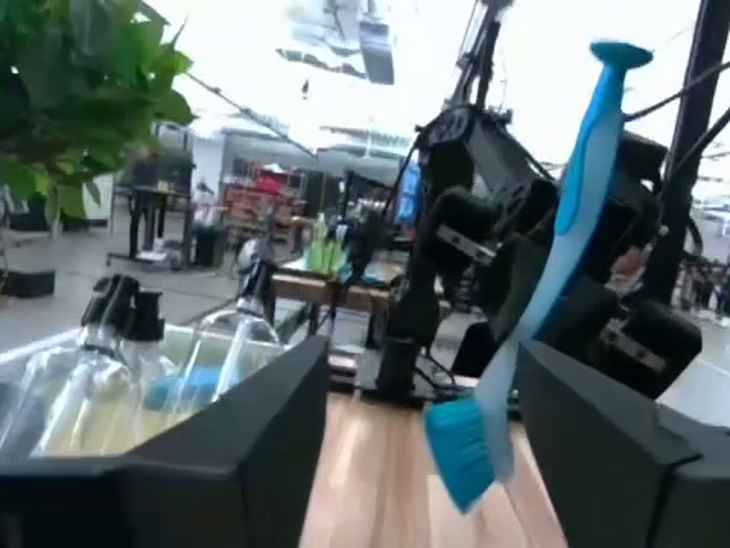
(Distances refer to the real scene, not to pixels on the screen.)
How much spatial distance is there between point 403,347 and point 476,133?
1.237 ft

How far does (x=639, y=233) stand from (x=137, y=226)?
5.427 m

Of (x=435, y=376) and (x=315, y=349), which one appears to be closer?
(x=315, y=349)

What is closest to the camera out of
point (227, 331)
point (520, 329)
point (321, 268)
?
point (520, 329)

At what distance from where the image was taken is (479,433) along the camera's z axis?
0.269 m

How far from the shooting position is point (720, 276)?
4.245m

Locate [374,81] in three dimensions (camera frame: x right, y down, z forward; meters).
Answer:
(0.104, -1.920, 4.925)

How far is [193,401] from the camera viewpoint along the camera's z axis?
389 mm

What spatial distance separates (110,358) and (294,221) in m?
4.806

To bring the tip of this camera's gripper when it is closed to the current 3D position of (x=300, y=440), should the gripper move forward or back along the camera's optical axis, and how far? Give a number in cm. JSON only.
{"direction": "back", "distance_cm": 2.9}

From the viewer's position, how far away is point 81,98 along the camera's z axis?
1.052 feet

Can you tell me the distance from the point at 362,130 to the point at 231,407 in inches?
202.93

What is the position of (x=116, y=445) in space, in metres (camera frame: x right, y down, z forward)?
(-0.175, 0.120, 0.351)

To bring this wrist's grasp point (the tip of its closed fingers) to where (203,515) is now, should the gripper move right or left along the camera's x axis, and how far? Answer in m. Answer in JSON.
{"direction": "left", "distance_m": 0.031}

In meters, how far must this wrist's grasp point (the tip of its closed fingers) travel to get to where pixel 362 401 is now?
0.707

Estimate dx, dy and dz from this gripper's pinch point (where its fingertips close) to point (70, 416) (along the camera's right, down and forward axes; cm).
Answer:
(-20.5, 7.2, 21.4)

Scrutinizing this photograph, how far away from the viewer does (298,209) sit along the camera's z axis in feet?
16.733

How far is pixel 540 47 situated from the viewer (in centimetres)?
369.4

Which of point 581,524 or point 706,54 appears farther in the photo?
point 706,54

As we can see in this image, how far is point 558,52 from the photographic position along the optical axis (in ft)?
12.060

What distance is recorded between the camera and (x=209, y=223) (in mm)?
5167

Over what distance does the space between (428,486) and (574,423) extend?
0.524 m

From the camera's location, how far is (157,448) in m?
0.060

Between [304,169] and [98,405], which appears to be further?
[304,169]

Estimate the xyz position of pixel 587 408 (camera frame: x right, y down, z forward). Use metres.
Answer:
(0.035, 0.021, 0.075)

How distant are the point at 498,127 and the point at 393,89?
184.30 inches

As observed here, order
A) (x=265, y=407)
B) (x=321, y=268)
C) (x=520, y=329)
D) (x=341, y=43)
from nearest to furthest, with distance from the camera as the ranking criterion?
(x=265, y=407)
(x=520, y=329)
(x=321, y=268)
(x=341, y=43)
